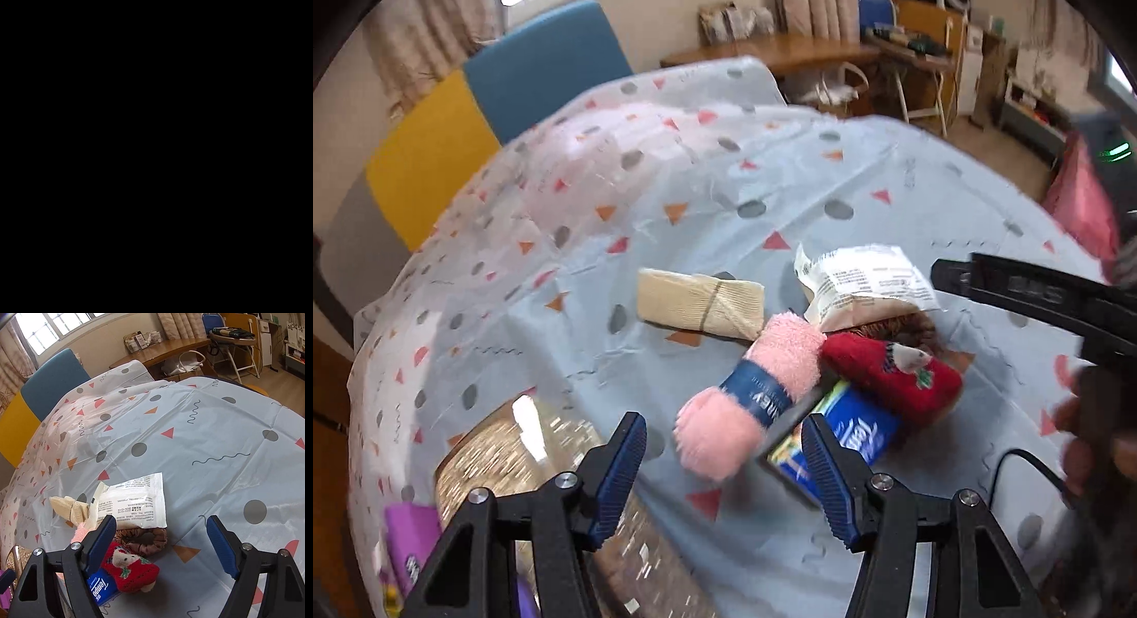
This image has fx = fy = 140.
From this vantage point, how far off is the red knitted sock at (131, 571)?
120 mm
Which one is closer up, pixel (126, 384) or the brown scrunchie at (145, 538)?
The brown scrunchie at (145, 538)
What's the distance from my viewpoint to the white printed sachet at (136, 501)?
179 mm
